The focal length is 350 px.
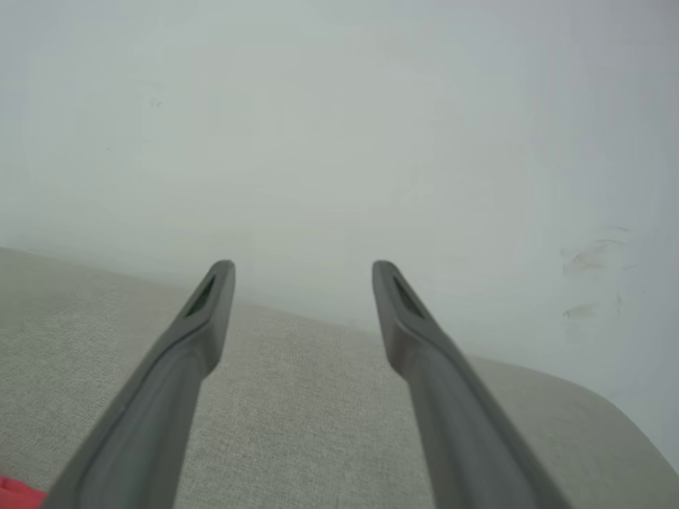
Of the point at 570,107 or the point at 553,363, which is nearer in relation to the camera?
the point at 570,107

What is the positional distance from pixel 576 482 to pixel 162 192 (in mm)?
694

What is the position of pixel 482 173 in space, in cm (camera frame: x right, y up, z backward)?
(21.3, 12.3, -55.1)

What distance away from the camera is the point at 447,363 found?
77 mm

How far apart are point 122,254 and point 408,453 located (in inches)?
25.80

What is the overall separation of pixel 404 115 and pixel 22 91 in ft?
2.39

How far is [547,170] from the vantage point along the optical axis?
54.1 centimetres

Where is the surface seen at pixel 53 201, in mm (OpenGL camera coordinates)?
(-604, 114, -661)

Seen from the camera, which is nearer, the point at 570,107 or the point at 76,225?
the point at 570,107

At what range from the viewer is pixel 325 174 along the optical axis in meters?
0.58

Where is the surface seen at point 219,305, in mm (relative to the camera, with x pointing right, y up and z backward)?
(-31, -13, -86)

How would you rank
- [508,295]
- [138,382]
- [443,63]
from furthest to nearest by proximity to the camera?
[508,295] → [443,63] → [138,382]

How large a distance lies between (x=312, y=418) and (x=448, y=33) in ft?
1.72

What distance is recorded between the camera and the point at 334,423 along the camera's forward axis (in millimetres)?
307

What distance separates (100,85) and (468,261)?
2.352ft

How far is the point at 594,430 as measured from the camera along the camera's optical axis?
390mm

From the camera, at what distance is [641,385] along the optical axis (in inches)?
24.81

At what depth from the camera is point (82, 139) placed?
0.61 meters

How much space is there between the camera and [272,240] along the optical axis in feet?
2.05

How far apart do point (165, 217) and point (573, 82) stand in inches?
27.12

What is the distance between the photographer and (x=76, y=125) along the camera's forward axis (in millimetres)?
602

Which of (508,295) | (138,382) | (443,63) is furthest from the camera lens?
(508,295)
